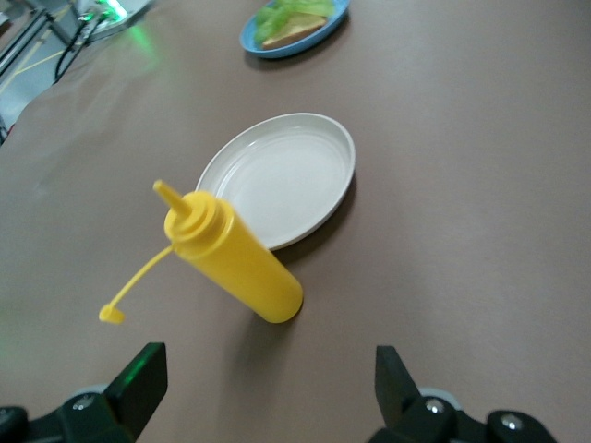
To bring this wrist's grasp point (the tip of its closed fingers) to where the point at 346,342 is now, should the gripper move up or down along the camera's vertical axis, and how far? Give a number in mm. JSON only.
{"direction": "down", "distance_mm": 39}

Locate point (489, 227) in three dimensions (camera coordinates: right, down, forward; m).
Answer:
(0.164, 0.004, 0.303)

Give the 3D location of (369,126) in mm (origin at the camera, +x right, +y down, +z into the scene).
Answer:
(85, -114, 424)

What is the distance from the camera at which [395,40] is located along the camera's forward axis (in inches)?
19.76

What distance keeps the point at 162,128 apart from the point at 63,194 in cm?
20.6

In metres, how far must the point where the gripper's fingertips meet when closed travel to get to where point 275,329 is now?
0.166

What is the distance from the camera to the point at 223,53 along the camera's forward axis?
0.683 meters

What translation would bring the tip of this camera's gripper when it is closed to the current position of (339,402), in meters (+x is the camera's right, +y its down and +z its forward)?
(0.043, 0.078, 0.108)

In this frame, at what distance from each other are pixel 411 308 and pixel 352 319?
1.96 inches

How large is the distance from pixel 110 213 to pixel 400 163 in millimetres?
413

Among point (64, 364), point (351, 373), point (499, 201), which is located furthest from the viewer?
point (64, 364)

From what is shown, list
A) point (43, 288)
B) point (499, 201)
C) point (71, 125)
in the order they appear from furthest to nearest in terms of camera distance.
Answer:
point (71, 125) > point (43, 288) > point (499, 201)

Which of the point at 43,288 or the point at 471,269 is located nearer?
the point at 471,269

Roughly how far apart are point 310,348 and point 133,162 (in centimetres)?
44.3

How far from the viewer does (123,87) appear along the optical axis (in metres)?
0.772

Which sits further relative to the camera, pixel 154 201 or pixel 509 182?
pixel 154 201

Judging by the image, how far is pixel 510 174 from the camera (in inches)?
12.73

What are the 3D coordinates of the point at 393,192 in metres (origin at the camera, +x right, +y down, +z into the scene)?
(0.097, -0.031, 0.360)

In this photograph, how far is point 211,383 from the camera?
318 millimetres

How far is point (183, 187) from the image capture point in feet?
1.613

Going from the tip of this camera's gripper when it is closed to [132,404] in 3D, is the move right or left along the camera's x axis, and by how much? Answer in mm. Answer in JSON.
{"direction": "left", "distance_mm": 45}

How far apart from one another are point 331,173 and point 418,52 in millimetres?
224

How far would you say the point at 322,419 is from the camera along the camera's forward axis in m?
0.269

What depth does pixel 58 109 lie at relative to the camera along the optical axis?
2.774 feet

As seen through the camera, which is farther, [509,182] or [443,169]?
[443,169]

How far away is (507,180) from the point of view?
322 millimetres

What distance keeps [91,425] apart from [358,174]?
0.335 metres
